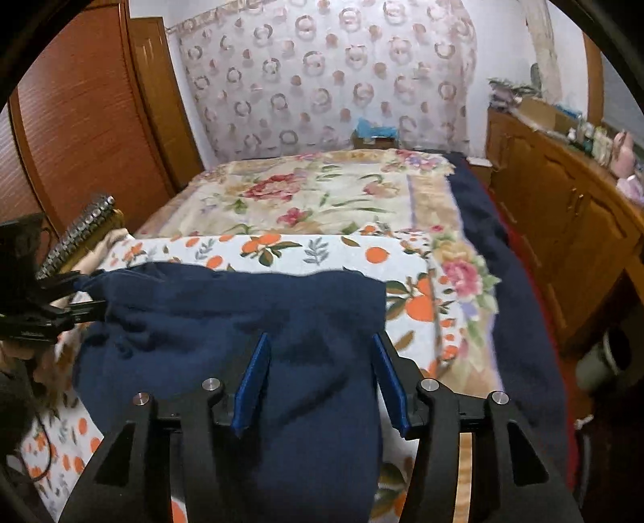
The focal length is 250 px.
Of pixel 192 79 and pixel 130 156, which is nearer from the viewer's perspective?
pixel 130 156

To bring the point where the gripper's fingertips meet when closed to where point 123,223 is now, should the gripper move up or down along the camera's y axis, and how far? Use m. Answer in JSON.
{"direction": "up", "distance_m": 0.138}

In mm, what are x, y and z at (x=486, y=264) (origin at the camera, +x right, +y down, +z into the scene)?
(404, -23, 517)

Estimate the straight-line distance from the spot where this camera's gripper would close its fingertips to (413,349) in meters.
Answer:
0.071

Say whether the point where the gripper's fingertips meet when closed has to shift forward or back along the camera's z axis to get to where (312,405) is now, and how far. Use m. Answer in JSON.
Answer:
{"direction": "back", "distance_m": 0.027}

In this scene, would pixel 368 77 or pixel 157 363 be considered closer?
pixel 157 363

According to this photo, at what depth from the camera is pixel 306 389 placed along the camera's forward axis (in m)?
0.106

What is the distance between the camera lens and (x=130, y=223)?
3.004 ft

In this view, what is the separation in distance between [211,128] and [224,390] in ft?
7.530

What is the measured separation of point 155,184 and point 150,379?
4.351 ft

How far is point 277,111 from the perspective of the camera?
158.0 cm

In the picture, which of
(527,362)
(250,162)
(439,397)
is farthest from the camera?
(250,162)

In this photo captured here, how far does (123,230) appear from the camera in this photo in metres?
0.368

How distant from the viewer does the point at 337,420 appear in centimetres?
9.8

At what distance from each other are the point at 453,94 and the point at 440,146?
0.416 m

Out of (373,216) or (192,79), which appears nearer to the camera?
(373,216)

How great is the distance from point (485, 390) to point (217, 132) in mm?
2333

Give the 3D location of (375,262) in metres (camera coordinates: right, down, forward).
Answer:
(0.047, -0.010, 0.218)

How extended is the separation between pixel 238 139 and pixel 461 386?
2.174 metres

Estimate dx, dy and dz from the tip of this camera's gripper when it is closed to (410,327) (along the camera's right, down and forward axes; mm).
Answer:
(63, 2, 41)

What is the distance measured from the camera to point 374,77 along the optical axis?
1.271m

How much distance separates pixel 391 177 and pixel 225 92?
5.249 ft

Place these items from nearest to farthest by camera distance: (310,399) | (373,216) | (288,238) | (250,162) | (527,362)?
1. (310,399)
2. (288,238)
3. (527,362)
4. (373,216)
5. (250,162)

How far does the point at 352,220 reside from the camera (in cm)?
72.4

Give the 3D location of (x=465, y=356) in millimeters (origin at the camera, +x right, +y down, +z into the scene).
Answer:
(257, 146, 375)

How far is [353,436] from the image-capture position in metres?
0.091

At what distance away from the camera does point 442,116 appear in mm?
1315
